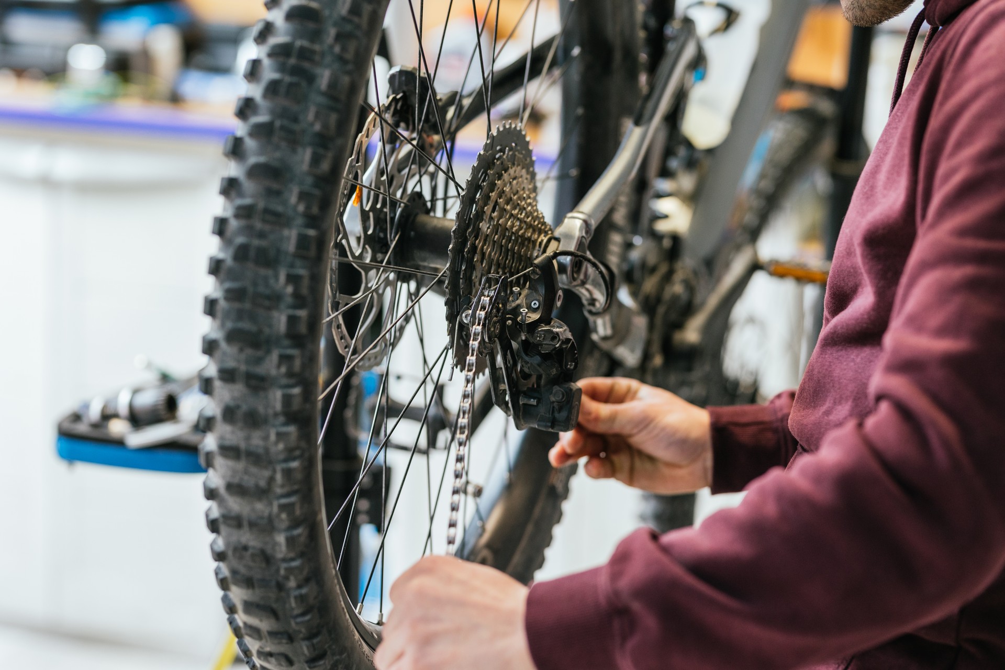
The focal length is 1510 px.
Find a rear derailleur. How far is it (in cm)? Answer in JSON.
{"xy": [529, 350], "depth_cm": 102.9}
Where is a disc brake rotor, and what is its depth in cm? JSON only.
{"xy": [369, 239], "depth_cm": 103.6}
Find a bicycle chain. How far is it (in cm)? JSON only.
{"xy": [466, 411], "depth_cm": 98.6}
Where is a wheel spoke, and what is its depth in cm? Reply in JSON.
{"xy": [398, 494], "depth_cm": 112.1}
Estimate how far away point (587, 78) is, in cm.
129.0
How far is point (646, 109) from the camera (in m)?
1.28
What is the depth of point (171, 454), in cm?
142.8
